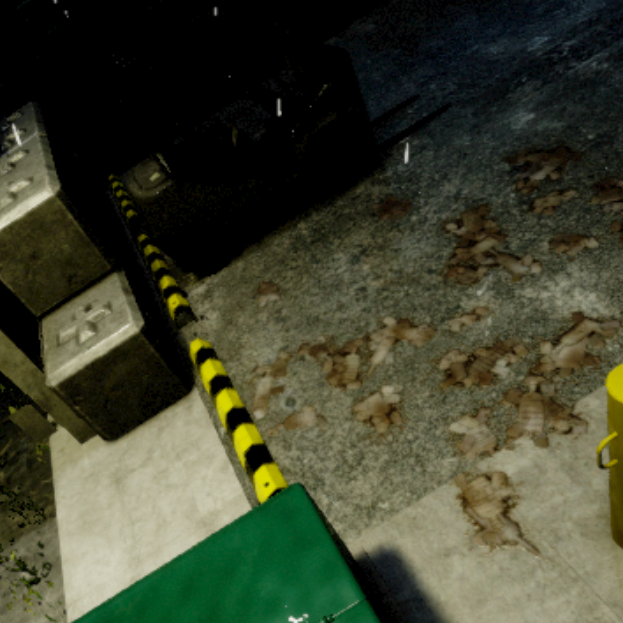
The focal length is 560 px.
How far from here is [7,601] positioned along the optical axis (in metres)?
4.58

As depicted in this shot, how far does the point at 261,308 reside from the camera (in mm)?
5563

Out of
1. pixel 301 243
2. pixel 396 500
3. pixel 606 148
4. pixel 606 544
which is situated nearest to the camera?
pixel 606 544

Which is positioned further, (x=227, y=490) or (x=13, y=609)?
(x=13, y=609)

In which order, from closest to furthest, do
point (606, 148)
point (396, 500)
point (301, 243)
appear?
1. point (396, 500)
2. point (606, 148)
3. point (301, 243)

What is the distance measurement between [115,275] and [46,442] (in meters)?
2.46

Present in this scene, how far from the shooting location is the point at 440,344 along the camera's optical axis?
14.5ft

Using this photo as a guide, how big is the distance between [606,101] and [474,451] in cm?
400

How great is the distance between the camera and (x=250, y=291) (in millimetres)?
5844

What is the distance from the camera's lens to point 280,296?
559 cm

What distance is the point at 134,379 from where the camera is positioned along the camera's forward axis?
478cm

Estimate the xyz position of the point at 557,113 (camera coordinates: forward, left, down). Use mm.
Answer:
(6101, -2328, -1886)

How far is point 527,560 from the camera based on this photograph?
117 inches

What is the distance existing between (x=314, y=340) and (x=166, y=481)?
1.75m

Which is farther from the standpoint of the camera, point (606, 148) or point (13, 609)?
point (606, 148)

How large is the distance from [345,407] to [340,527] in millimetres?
973

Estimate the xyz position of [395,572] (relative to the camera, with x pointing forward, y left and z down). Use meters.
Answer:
(3.12, -0.45, 1.48)

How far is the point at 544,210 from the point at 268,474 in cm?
322

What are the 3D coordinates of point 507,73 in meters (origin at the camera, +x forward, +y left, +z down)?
(7.07, -2.15, -2.66)

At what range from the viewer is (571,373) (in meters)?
3.87

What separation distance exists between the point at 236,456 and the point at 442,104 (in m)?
4.97

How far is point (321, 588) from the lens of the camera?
208cm

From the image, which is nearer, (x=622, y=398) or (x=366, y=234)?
(x=622, y=398)
